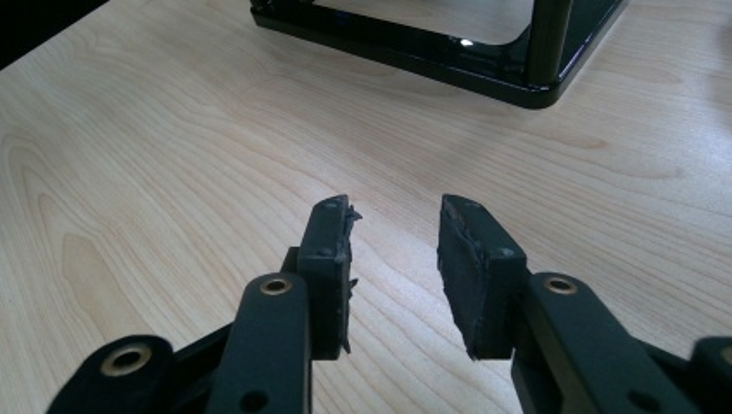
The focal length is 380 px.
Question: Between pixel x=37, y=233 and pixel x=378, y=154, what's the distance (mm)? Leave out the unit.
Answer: 237

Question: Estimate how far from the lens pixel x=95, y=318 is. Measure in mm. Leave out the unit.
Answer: 201

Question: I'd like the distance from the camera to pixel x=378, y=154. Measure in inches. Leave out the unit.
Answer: 8.5

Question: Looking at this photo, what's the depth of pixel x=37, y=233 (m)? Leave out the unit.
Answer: 0.251

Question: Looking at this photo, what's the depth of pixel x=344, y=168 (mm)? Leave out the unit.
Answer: 216

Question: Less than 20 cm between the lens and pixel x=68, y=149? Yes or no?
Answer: No

